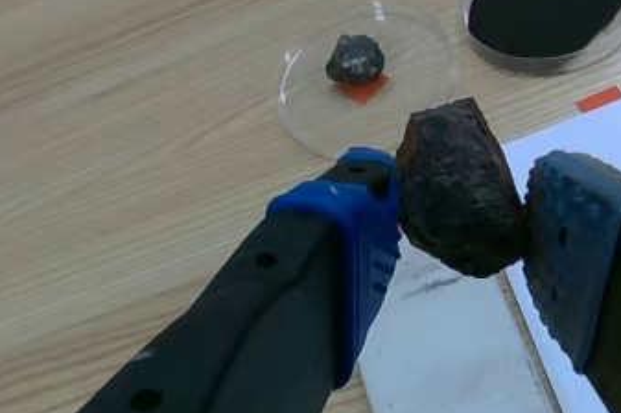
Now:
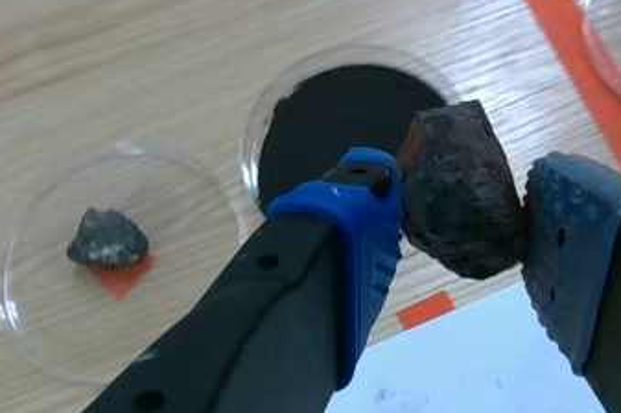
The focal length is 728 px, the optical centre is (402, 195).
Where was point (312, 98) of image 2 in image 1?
out of view
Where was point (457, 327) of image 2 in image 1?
out of view
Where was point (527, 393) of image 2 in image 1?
out of view
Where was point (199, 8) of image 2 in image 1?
out of view
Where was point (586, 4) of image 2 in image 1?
out of view
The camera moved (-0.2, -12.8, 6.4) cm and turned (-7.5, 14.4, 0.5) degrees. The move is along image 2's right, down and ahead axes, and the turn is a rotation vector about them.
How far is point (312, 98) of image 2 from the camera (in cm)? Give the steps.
In image 1: out of view, so can't triangulate
Estimated depth ≈ 29.7 cm
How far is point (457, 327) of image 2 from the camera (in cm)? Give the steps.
In image 1: out of view, so can't triangulate
Estimated depth ≈ 26.1 cm
